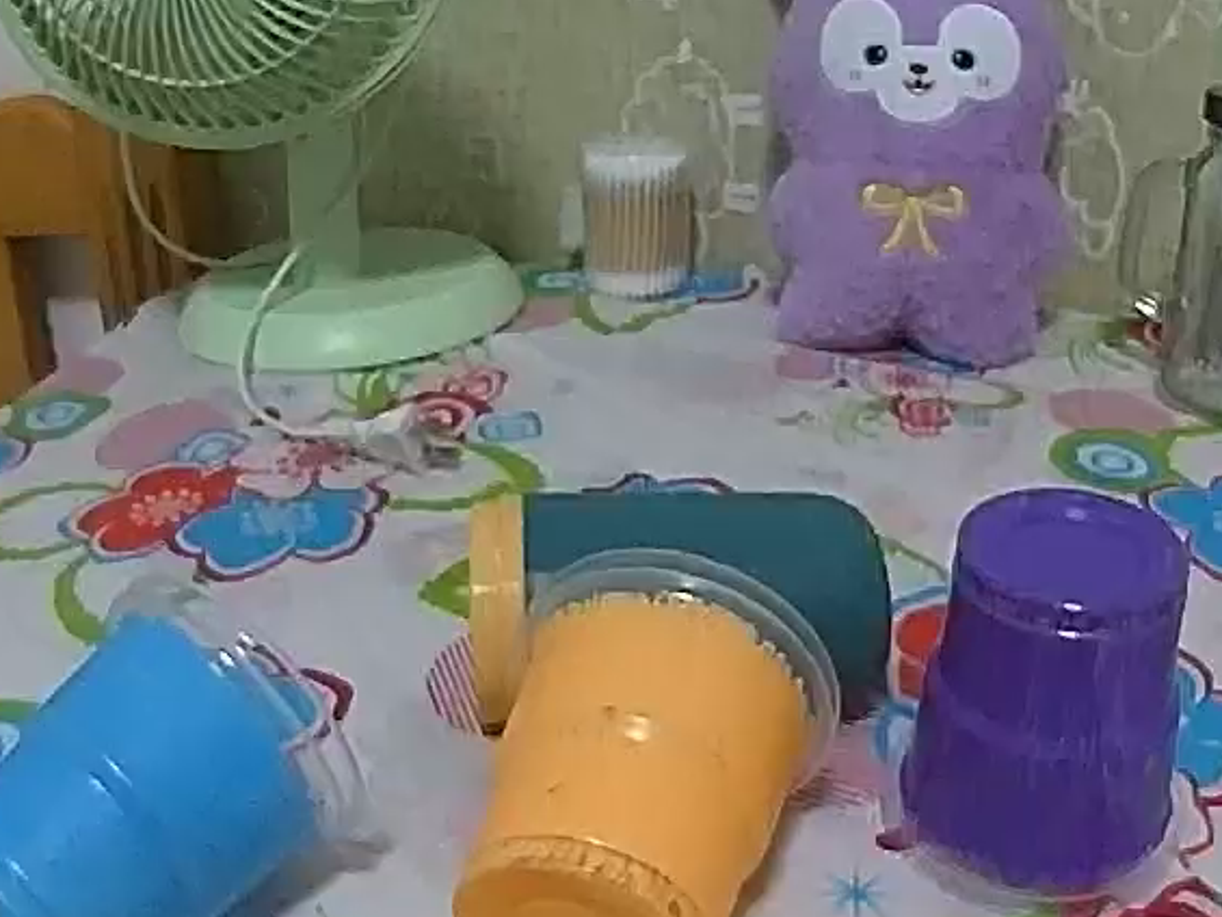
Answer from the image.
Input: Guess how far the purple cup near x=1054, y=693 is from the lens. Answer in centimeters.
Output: approximately 27.6 cm
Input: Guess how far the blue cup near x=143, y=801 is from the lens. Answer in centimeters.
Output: approximately 25.4 cm
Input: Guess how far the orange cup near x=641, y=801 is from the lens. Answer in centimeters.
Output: approximately 25.3 cm
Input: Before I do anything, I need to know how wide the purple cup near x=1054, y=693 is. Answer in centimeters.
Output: approximately 5.8 cm
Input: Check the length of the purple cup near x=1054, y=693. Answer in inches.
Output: approximately 3.6 in
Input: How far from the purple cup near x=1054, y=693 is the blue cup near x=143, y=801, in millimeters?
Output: approximately 192 mm
